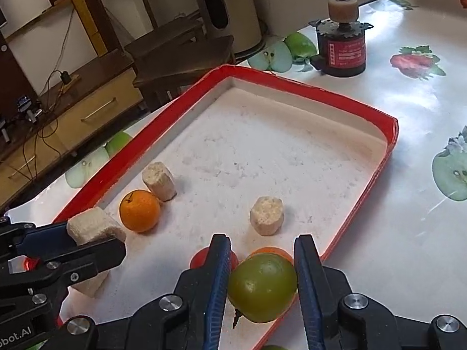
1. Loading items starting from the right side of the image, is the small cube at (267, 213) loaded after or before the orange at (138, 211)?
before
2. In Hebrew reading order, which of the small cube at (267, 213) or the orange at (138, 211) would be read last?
the orange
